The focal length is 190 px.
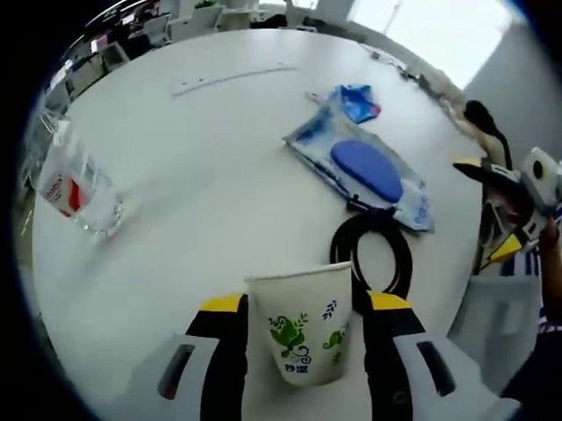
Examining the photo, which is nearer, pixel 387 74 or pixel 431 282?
pixel 431 282

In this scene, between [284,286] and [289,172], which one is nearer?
[284,286]

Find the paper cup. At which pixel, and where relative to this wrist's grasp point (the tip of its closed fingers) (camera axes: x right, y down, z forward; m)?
[303, 326], offset (0.005, 0.012, -0.033)

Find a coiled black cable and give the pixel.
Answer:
[372, 254]

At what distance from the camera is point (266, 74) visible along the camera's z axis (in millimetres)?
295

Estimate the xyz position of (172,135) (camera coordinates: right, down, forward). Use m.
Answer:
(-0.168, -0.106, 0.187)

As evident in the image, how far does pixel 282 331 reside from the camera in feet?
0.305

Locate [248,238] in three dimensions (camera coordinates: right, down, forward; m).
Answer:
(-0.046, 0.020, 0.163)

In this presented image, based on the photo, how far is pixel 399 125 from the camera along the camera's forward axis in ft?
1.094

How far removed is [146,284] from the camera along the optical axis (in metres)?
0.119

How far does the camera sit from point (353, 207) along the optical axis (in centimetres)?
19.1

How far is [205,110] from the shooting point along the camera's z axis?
0.707 ft

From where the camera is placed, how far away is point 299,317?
9.3 cm

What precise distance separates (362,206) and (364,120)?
0.198 metres

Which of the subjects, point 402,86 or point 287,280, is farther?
point 402,86

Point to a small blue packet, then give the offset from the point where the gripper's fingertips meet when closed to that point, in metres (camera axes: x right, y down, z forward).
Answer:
(358, 101), offset (0.117, -0.273, 0.174)

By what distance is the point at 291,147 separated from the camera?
0.713 feet

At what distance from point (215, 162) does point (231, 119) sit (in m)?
0.079

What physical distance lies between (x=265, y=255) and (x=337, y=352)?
10.1 centimetres

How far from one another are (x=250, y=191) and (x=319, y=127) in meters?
0.124

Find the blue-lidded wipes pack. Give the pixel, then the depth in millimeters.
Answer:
[369, 172], 218 millimeters
